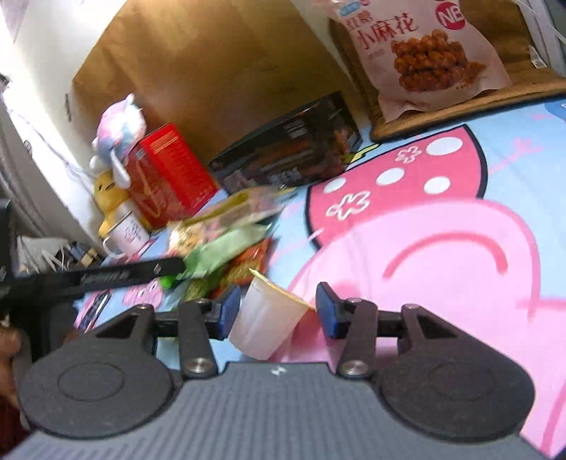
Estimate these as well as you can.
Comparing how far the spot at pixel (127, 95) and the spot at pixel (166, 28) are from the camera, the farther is the spot at pixel (127, 95).
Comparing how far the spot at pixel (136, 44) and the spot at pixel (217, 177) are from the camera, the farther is the spot at pixel (136, 44).
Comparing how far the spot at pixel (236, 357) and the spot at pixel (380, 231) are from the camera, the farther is the spot at pixel (380, 231).
